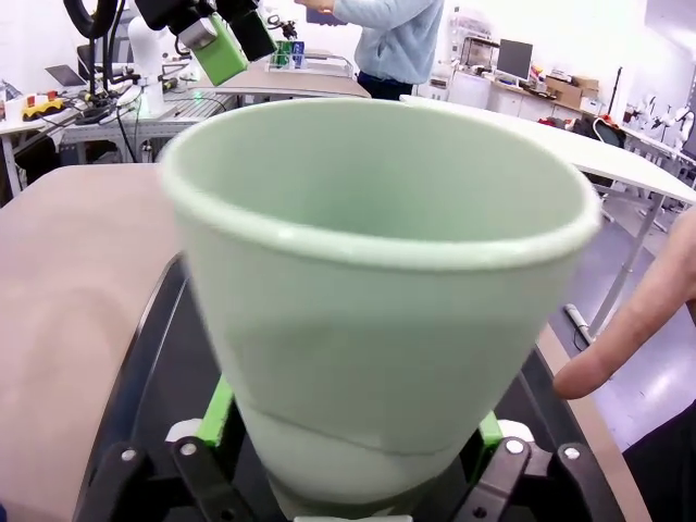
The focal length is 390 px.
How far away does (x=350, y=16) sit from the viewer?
1.18 metres

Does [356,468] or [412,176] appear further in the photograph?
[412,176]

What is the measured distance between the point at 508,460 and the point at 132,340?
21.3cm

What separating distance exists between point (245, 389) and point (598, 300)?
2382mm

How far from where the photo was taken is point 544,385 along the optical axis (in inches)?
8.98

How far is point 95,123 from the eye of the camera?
118.2cm

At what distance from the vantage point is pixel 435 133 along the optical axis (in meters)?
0.10

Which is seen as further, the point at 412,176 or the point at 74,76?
the point at 74,76

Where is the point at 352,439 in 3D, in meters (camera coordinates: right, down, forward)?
(0.001, 0.032, 0.069)

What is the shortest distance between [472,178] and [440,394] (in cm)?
6.2

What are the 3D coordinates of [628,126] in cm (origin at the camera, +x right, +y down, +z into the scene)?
(364.0, -187.5, 394.9)

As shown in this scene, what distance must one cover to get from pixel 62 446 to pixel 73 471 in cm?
1.8

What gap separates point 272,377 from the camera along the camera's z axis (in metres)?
0.06

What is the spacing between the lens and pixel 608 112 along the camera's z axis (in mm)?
3165

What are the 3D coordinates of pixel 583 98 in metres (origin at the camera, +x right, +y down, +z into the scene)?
(2.340, -1.717, 3.159)

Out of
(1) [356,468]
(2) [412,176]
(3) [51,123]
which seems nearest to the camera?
(1) [356,468]

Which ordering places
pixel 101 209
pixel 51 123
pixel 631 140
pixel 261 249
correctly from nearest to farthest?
pixel 261 249, pixel 101 209, pixel 51 123, pixel 631 140

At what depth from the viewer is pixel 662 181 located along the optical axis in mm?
1047

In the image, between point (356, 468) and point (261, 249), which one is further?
point (356, 468)

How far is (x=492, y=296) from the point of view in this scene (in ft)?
0.16

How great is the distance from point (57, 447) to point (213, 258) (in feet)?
0.66

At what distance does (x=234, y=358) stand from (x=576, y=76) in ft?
15.10

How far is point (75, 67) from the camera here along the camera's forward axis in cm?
276.9
